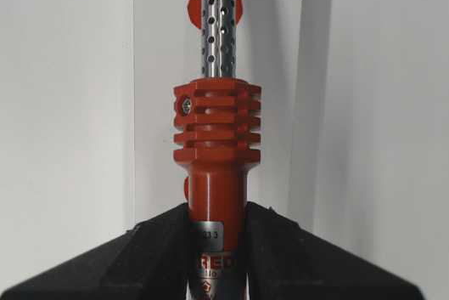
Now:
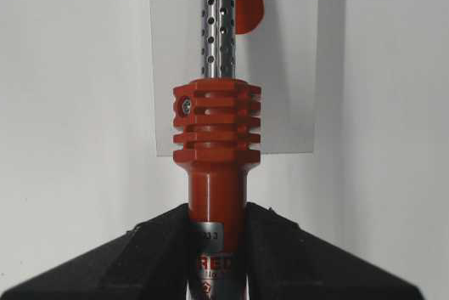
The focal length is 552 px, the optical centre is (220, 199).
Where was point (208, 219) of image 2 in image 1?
moved
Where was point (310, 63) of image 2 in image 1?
hidden
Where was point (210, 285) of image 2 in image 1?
moved
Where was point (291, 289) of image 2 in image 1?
on the gripper
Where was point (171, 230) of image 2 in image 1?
on the gripper
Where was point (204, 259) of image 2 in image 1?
moved
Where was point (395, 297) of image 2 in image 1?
on the gripper
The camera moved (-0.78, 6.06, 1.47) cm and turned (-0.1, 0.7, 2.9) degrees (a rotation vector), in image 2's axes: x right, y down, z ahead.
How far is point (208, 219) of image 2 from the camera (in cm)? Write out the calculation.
Same point in image 1: it moved, so can't triangulate
Estimated depth ≈ 14.6 cm
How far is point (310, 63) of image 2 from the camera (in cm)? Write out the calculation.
Same point in image 1: hidden, so can't triangulate
Estimated depth ≈ 19.0 cm
